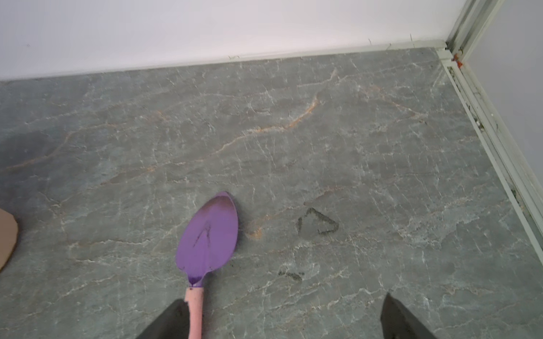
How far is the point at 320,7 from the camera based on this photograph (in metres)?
0.401

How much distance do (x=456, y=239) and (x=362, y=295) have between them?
0.125 metres

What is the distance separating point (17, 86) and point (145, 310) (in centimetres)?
49.3

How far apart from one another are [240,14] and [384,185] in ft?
1.117

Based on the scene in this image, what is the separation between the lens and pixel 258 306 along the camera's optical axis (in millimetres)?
253

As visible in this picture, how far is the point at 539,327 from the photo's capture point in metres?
0.213

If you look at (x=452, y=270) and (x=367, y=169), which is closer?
(x=452, y=270)

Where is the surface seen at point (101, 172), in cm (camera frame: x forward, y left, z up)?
(36.4, 24.2, -0.4)

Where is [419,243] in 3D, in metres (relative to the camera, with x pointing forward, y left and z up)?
(0.264, -0.167, -0.078)

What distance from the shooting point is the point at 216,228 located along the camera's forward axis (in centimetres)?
27.6

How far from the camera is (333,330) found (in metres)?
0.235

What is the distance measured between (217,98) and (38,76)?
369 millimetres

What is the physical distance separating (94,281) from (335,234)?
0.281m

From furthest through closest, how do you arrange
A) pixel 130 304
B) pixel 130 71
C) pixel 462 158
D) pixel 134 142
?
pixel 130 71 → pixel 134 142 → pixel 462 158 → pixel 130 304

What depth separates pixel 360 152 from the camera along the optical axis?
0.329 m

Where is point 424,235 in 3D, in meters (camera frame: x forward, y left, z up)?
(0.267, -0.175, -0.071)

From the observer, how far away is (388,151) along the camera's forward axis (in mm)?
325

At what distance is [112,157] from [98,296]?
0.181 meters

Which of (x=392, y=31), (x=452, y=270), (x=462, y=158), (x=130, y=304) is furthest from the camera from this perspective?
(x=392, y=31)

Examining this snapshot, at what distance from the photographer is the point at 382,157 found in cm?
32.1

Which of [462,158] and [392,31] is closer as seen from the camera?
[462,158]

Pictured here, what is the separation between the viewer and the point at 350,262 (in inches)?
10.36

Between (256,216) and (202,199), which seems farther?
(202,199)
